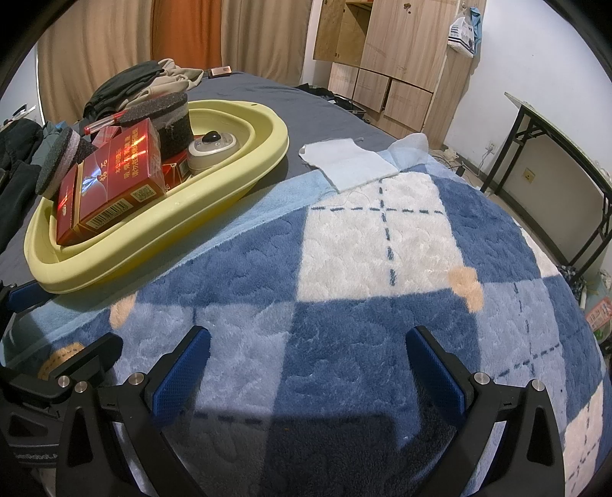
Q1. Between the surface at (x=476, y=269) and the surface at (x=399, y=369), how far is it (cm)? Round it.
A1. About 9 cm

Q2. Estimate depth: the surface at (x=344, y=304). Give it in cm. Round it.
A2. About 12 cm

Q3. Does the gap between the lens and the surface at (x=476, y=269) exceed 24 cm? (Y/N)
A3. N

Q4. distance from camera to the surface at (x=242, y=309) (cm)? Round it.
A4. About 12 cm

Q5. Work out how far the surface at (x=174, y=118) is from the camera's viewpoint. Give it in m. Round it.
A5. About 0.15 m

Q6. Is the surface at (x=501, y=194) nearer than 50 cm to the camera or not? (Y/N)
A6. N

